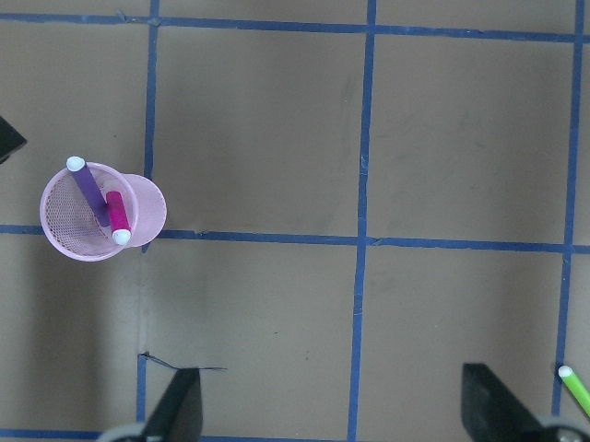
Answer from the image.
Operator: What left-right and up-down translation of the end effector aligns it with the pink pen at (115, 207), leaving depth alone, in m? Roughly is fine. Answer in JSON. Use signs: + is right and up.
Robot: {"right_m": -0.18, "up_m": 0.04}
Operator: Work out how far left or right the purple pen at (76, 166) is from the claw. Give it in m. Roughly is fine. Answer in JSON. Use signs: + is right.
Robot: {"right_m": -0.19}
Operator: Check the wrist cam and decide if the hand goes up or down to aim at the purple pen at (76, 166). Answer in JSON.
Robot: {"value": "up"}
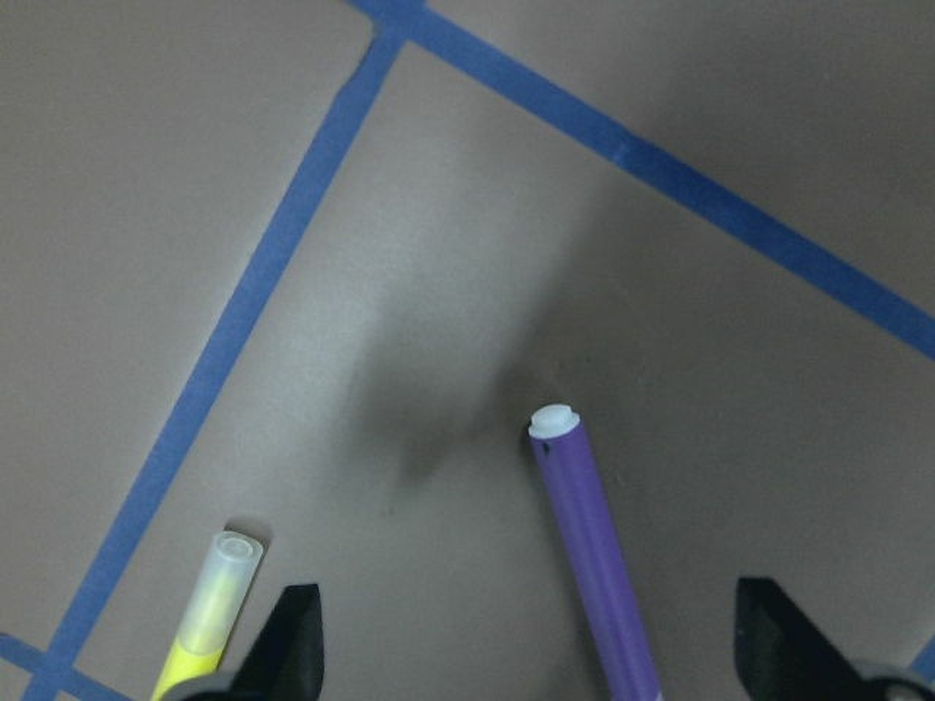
Operator: What left-right and up-down translation of the end effector aligns it with the purple pen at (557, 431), leaving depth alone, in m? Roughly is fine. Answer in JSON. Positive means right and up.
Robot: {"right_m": 0.01, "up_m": 0.03}
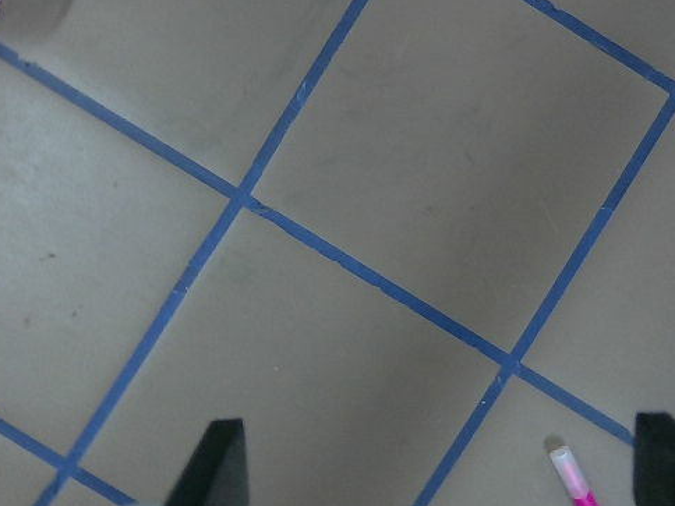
Operator: What left-right and up-down translation of the end effector aligns it with the pink pen at (562, 459), leaving depth alone, in m? Roughly is fine. Answer in JSON. Count right and up as positive.
Robot: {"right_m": 0.12, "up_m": -0.17}
